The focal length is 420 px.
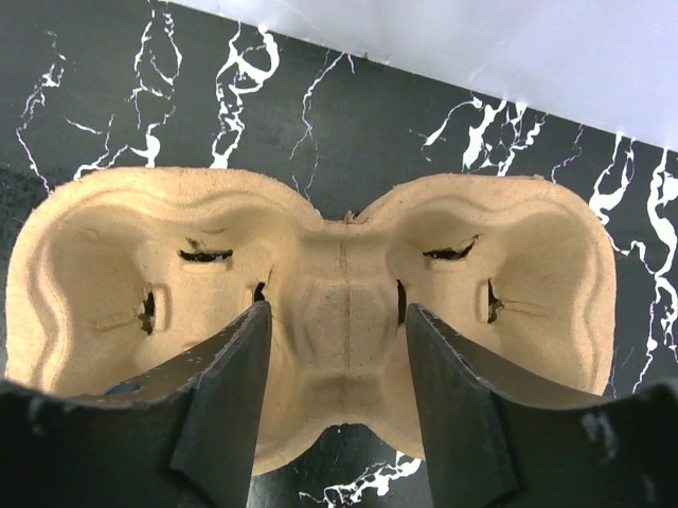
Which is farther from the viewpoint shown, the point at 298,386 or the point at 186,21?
the point at 186,21

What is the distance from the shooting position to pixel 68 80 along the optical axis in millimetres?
199

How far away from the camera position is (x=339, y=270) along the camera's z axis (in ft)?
0.441

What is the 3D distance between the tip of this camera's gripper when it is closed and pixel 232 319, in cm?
4.0

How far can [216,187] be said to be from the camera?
126 mm

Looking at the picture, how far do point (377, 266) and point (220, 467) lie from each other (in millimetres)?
75

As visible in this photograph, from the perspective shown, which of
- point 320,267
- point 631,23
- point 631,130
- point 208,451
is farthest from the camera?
point 631,130

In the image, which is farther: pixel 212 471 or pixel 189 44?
pixel 189 44

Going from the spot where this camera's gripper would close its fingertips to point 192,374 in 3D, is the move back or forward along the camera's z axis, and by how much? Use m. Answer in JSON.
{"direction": "back", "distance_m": 0.064}

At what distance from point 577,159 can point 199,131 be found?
214 millimetres

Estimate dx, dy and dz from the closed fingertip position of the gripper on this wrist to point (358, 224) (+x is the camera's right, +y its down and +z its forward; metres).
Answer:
(0.007, -0.030, -0.014)

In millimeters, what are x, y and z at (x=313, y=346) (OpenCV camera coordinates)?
(-10, 28, 134)

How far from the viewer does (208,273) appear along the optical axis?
152 millimetres

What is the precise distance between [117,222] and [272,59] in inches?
5.06

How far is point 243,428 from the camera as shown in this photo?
10.5 centimetres

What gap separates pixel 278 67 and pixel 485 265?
0.146 m

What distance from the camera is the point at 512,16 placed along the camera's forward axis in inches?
7.13

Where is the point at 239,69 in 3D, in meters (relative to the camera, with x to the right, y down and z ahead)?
(-0.053, -0.097, 0.212)

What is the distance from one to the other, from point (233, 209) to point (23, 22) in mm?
167

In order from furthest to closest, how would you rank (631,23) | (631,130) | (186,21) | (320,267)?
(631,130)
(186,21)
(631,23)
(320,267)

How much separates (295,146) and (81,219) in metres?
0.115

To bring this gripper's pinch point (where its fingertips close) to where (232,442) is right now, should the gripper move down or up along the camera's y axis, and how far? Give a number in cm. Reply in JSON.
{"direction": "down", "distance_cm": 2.4}

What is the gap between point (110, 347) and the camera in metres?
0.140

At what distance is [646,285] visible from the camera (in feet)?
0.821

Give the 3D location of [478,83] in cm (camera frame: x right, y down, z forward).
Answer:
(7.4, -9.7, 22.7)

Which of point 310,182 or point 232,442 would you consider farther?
point 310,182

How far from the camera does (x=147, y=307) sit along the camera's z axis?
15.5 cm
